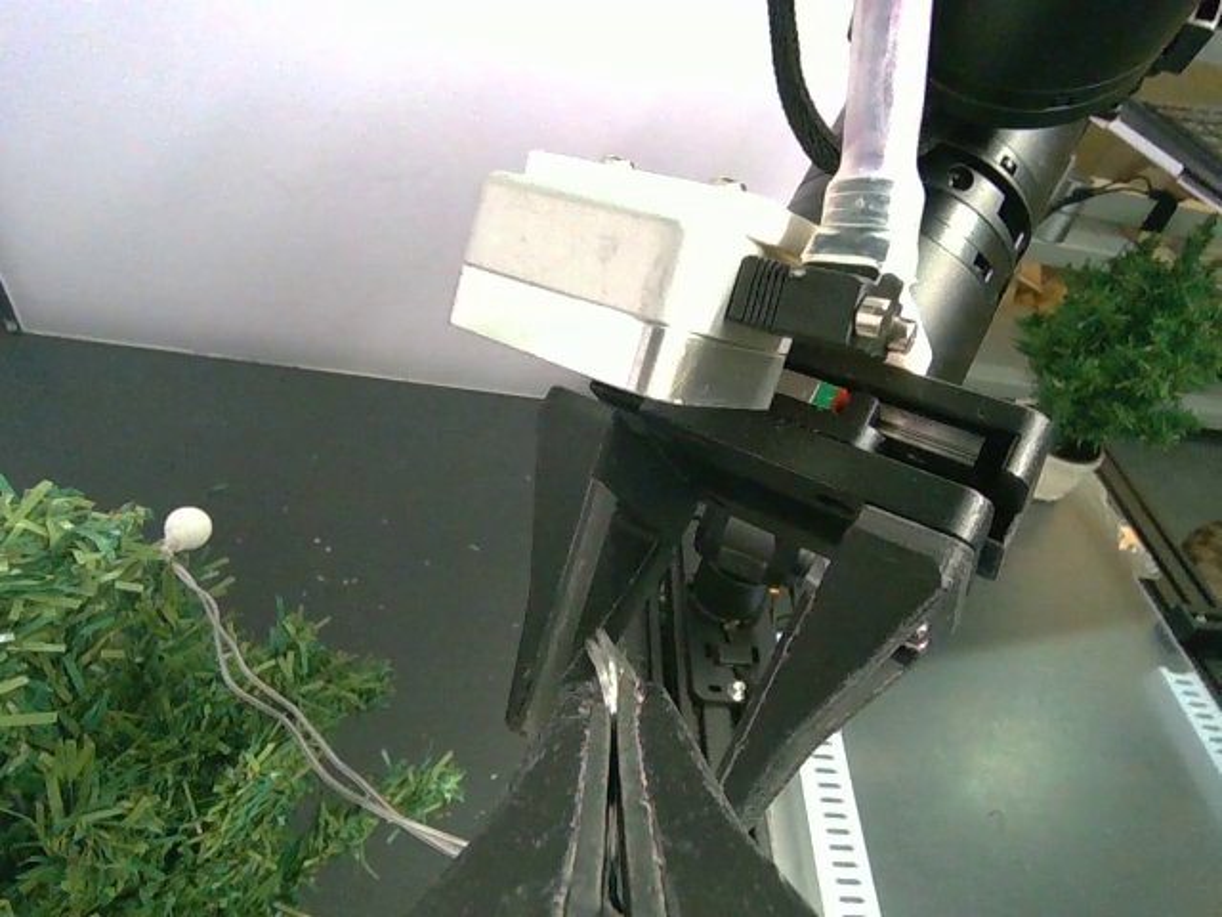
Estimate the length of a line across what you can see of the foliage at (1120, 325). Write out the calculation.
Actual span ≈ 17.6 cm
Edges: (1116, 257), (1127, 438)
Apparent span = √((1127 - 1116)² + (438 - 257)²) = 181 px
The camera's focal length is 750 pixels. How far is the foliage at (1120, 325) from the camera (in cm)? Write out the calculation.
Depth = focal length · actual span / apparent span = 750 · 17.6 / 181 = 72.9 cm
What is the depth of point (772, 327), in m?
0.10
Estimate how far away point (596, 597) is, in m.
0.18
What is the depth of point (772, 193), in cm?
72.8
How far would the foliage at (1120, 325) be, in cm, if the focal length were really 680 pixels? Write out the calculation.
Depth = focal length · actual span / apparent span = 680 · 17.6 / 181 = 66.1 cm
